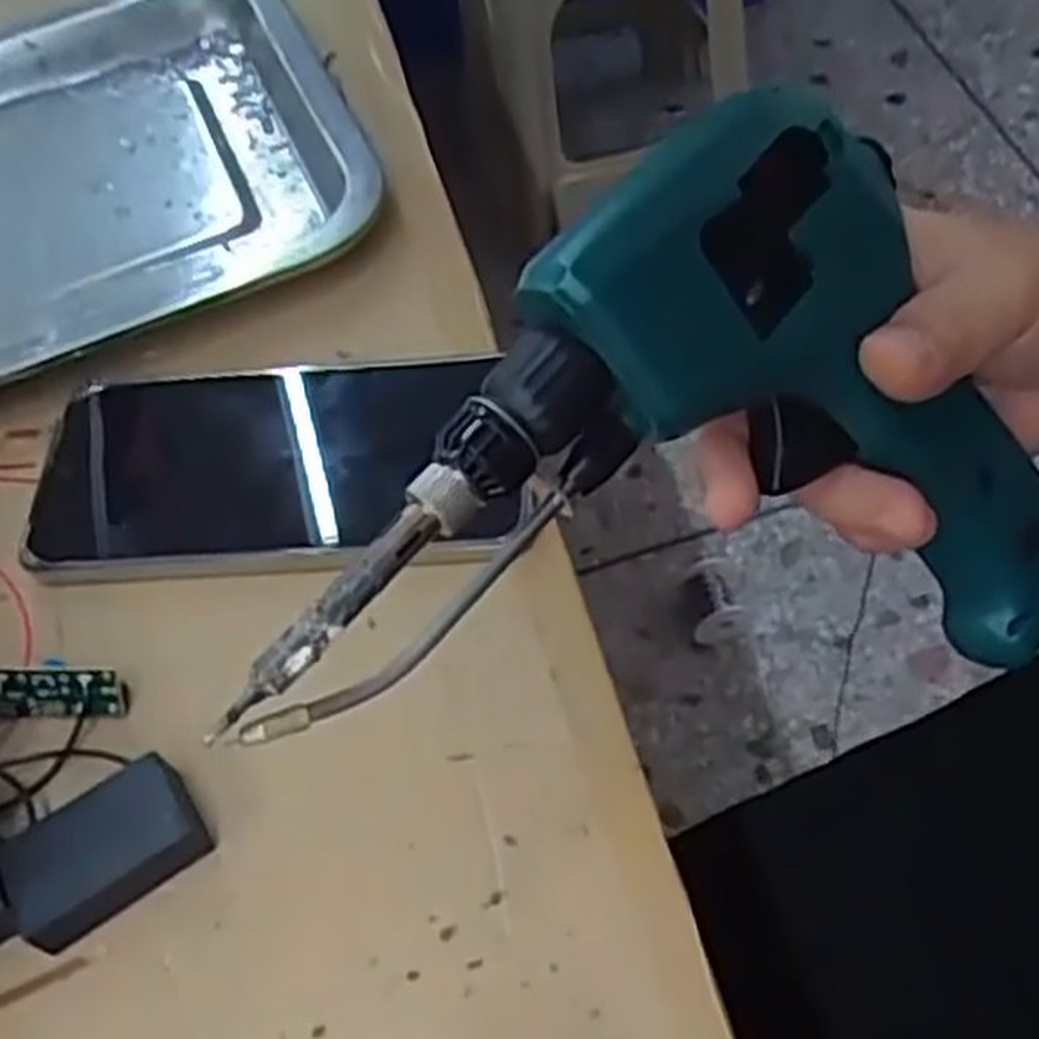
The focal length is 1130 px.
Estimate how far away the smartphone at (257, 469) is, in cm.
37.7
